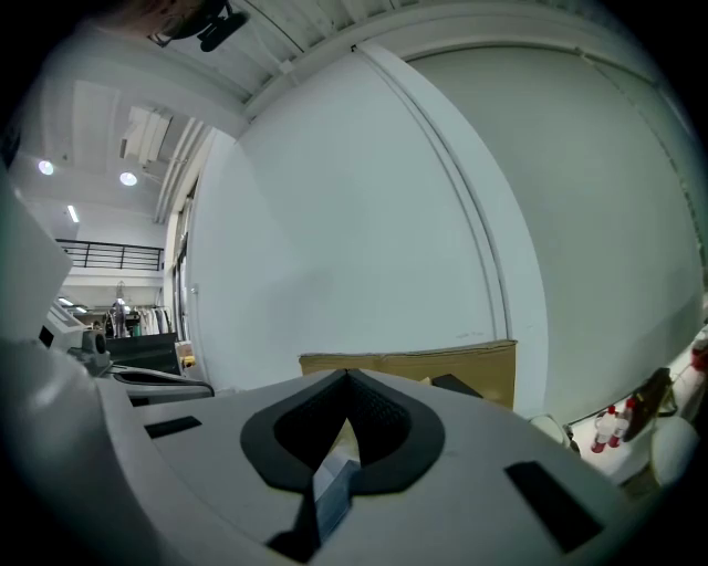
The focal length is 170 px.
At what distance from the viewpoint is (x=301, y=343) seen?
55.5 cm

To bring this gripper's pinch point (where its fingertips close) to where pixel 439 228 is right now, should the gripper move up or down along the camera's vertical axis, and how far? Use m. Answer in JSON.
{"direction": "up", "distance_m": 0.192}

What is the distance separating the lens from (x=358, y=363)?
1.415 feet

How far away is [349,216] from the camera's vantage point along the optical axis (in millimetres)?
487

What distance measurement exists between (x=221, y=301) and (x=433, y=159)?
1.21m

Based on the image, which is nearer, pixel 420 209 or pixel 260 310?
pixel 420 209

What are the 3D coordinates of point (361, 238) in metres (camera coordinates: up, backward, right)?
(0.133, -0.467, 0.029)

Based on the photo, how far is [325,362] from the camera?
0.49 meters

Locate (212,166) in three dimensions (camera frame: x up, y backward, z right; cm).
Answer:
(129.3, -128.1, -150.7)

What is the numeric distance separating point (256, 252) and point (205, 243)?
33.73 inches

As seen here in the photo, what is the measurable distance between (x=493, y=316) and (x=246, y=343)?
965 mm

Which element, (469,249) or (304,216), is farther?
(304,216)

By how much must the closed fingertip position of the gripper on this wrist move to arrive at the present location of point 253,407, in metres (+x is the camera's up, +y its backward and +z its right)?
(0.000, 0.050, -0.035)

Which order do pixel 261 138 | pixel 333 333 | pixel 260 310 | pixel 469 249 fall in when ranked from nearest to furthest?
pixel 469 249
pixel 333 333
pixel 260 310
pixel 261 138

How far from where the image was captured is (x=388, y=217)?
432 millimetres

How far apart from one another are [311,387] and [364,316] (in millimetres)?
377

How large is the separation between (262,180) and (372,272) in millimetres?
771

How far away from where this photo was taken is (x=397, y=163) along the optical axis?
0.42m

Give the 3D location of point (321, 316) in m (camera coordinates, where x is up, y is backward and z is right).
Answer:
(-0.102, -0.519, -0.094)

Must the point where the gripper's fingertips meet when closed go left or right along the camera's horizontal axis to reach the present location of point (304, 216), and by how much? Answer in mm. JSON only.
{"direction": "left", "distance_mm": 161}

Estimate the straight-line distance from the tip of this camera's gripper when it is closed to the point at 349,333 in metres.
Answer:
0.38

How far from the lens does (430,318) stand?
0.37 metres

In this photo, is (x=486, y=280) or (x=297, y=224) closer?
(x=486, y=280)

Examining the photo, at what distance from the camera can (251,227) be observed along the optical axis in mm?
732

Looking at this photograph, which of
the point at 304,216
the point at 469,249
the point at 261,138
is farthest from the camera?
the point at 261,138

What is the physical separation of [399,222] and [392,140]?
29.7 centimetres

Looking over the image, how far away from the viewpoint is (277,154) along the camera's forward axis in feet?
2.26
